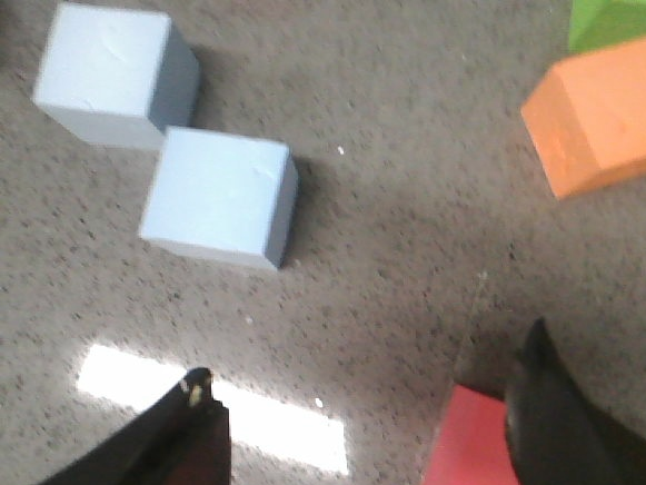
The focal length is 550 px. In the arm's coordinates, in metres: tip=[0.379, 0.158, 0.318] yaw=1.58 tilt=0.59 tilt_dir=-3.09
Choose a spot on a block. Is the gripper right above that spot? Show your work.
Block: at (119, 71)
Spot straight below the gripper: (373, 389)
Offset right in the picture ≈ -0.125 m
Offset up in the picture ≈ 0.161 m
Picture right, in the arm's axes = (cos(yaw), sin(yaw)) = (cos(1.58), sin(1.58)) = (-0.009, 1.000)
Picture up, in the arm's axes = (-sin(yaw), cos(yaw)) = (-1.000, -0.009)
Move = offset right × picture right + offset up × picture up = -0.125 × (-0.009, 1.000) + 0.161 × (-1.000, -0.009) = (-0.160, -0.126) m
Target = tip + move = (0.379, 0.158) + (-0.160, -0.126) = (0.219, 0.032) m
Length of the move = √((-0.160)² + (-0.126)²) = 0.204 m
Lined up (within 0.02 m)? 0.204 ≥ 0.02, so no
